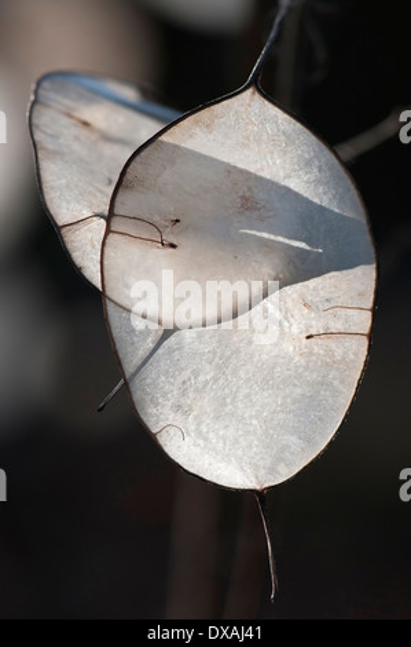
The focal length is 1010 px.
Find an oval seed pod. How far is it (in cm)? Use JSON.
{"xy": [238, 289], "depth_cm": 11.3}
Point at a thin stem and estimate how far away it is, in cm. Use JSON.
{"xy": [268, 540], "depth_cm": 10.8}
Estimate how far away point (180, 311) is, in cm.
11.3
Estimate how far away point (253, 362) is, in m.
0.111
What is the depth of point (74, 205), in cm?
12.8
